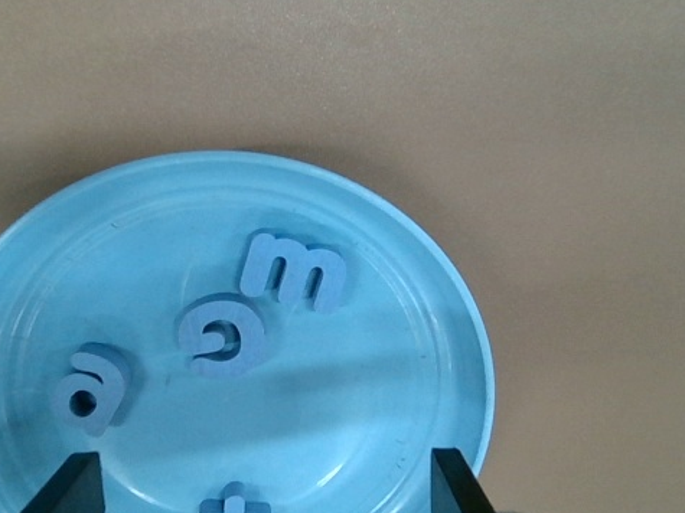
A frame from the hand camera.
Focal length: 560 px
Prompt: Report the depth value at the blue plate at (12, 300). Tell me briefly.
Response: About 18.1 centimeters from the camera.

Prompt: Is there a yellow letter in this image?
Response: no

